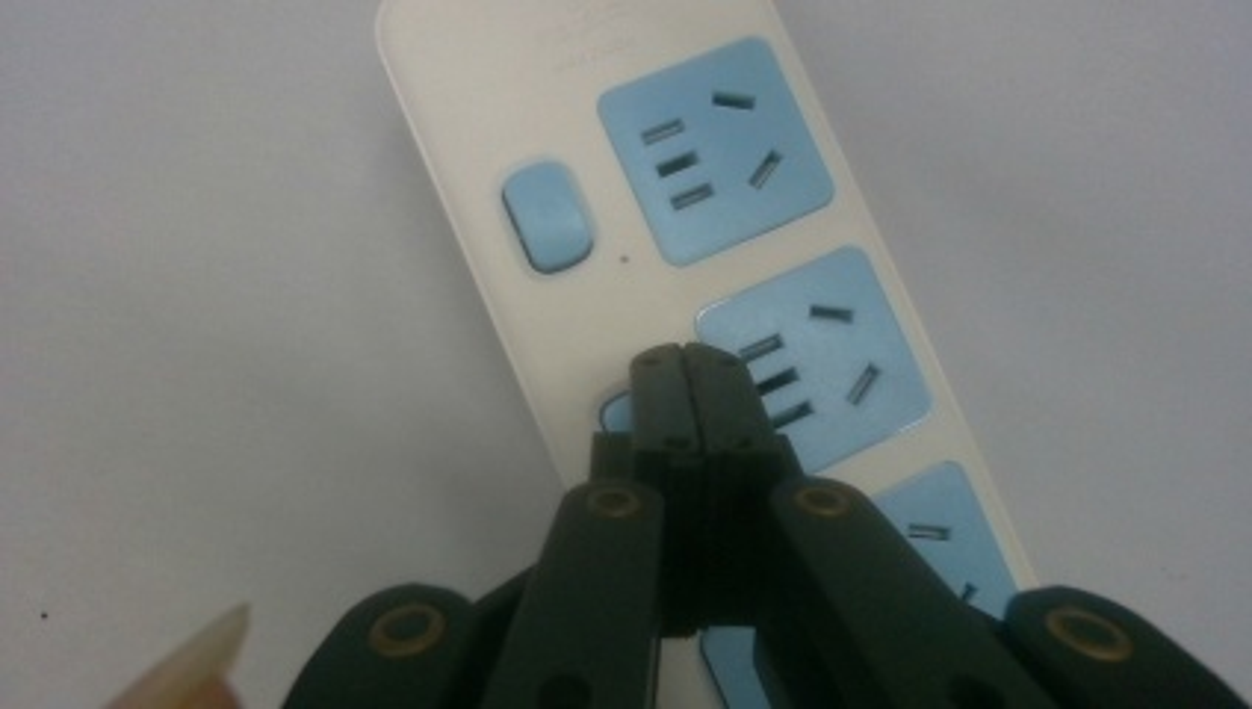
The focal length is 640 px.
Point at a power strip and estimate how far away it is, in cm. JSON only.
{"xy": [654, 202], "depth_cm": 11.3}
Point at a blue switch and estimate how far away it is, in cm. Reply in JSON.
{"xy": [541, 190], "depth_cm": 11.0}
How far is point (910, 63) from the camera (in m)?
0.151
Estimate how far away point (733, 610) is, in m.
0.082
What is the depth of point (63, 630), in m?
0.126
